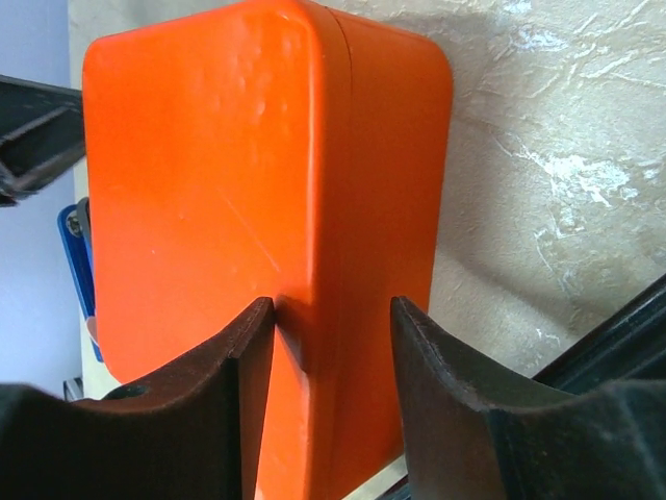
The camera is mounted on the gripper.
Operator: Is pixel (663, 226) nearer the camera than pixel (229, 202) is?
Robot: yes
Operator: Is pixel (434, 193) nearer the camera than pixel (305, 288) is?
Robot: no
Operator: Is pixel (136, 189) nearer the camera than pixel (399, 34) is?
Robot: no
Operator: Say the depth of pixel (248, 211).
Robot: 5.9 in
